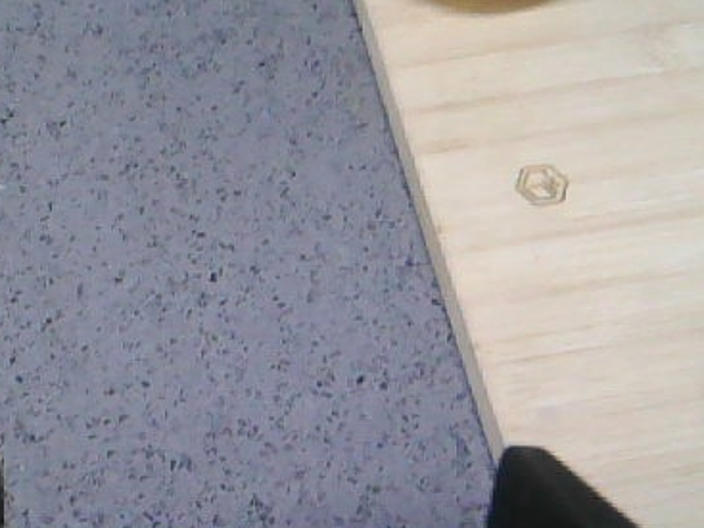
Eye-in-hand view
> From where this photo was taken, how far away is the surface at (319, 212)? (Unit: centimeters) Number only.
34.1
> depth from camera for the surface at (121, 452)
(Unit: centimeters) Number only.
29.2
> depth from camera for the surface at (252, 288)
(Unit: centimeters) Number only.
32.4
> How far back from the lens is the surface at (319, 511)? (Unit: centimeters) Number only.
28.8
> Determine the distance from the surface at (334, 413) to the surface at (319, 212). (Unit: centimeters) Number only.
7.6
